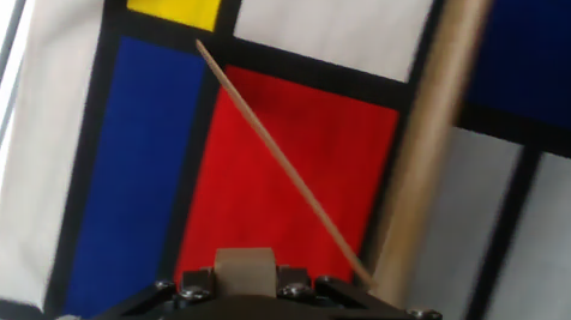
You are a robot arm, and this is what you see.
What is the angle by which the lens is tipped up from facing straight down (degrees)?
13
